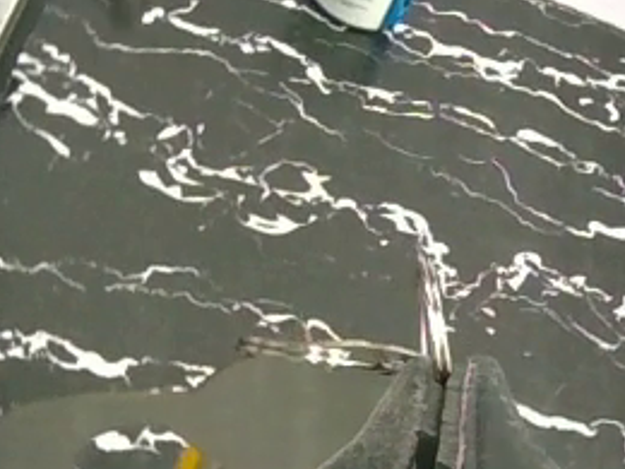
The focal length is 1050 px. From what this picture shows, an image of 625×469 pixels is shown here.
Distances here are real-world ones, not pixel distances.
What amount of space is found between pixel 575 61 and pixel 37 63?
346mm

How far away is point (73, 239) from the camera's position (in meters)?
0.486

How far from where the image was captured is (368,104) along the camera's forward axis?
60.1 cm

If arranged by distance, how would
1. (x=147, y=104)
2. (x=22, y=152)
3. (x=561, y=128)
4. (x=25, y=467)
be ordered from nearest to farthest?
(x=25, y=467) < (x=22, y=152) < (x=147, y=104) < (x=561, y=128)

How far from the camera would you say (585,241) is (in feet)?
1.930

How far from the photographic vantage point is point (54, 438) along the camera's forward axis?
1.394 ft

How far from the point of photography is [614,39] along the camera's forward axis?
0.725m

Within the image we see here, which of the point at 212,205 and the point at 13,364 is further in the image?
the point at 212,205

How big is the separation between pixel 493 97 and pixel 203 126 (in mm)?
191

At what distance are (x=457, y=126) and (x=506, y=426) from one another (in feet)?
1.692

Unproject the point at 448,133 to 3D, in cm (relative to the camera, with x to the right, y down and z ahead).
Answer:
(8.1, -5.9, 60.8)

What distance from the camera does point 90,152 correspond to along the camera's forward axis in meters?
0.518

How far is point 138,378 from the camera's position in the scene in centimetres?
45.3

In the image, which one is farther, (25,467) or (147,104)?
(147,104)

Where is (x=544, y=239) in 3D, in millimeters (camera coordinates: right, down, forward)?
(132, 3, 579)

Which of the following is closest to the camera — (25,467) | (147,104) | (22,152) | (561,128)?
(25,467)

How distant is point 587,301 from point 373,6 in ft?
0.710

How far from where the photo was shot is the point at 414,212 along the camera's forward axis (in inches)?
22.05

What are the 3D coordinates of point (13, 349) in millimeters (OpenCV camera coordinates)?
(-117, 47, 444)

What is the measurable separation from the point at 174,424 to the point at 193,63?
0.710 feet

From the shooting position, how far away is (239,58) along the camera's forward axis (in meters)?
0.589

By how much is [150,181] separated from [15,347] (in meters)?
0.110
